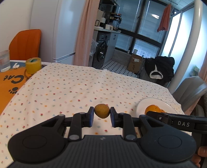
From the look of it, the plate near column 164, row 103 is 30.8 centimetres from the camera.
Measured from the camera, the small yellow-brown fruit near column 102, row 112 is 13.9 centimetres away.
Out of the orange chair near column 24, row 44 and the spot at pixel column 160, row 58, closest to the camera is the orange chair near column 24, row 44.
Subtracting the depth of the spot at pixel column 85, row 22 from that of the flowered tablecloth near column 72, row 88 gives -58.8 centimetres.
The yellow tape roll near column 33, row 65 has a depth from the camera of 32.4 centimetres.
